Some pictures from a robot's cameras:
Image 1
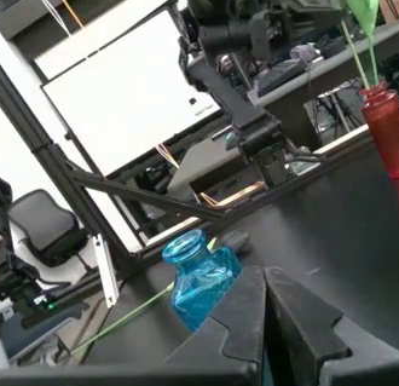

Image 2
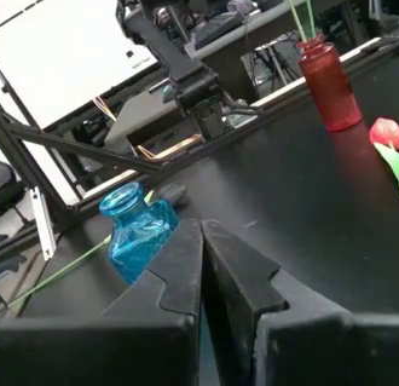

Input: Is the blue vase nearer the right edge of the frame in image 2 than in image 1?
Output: No
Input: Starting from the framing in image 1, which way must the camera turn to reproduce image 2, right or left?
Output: Right
